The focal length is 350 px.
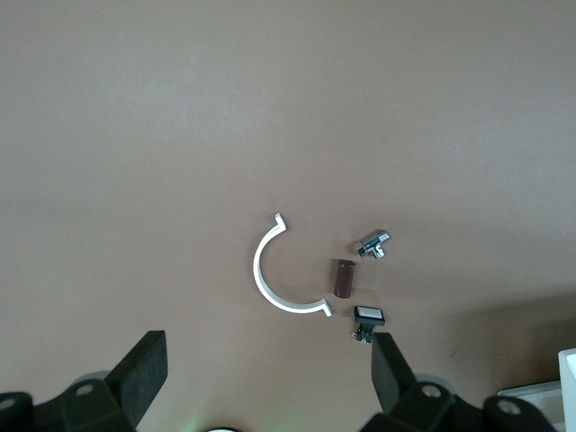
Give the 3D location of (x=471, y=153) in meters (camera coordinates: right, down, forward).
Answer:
(0.301, -0.111, 0.579)

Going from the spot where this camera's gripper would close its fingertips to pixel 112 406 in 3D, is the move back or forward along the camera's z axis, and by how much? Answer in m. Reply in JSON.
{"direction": "back", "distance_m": 0.062}

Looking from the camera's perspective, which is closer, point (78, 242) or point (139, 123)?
point (139, 123)

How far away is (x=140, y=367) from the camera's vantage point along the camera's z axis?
0.412 feet

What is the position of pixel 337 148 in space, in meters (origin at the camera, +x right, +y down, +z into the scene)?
(0.078, -0.121, 0.586)

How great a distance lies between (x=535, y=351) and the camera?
0.639m

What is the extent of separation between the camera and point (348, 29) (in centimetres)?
55.2

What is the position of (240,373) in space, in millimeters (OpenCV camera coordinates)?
(-97, 295, 670)

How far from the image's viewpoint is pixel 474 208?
23.43 inches

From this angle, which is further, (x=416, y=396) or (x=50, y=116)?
(x=50, y=116)

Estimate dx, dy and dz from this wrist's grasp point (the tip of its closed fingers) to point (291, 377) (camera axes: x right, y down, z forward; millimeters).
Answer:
(11, 240, 503)

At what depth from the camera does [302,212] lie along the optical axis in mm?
608

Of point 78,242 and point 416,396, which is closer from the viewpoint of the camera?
point 416,396

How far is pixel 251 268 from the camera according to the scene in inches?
24.82

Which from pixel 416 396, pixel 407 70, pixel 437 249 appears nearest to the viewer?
pixel 416 396

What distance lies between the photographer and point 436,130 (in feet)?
1.885

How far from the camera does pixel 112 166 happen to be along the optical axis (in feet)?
1.991

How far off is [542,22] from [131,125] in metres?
0.680

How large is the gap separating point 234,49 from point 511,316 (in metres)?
0.671

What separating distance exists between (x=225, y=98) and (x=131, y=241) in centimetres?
30.5

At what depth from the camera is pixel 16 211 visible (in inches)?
24.74

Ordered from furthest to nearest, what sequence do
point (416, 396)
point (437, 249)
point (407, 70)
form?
point (437, 249)
point (407, 70)
point (416, 396)

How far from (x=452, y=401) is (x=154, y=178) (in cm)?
59.6

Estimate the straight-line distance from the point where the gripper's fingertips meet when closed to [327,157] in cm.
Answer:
46.3

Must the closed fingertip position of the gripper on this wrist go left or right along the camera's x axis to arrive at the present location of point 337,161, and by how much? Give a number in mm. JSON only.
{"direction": "right", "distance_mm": 88}

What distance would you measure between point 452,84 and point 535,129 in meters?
0.157

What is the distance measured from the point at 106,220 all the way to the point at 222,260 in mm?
222
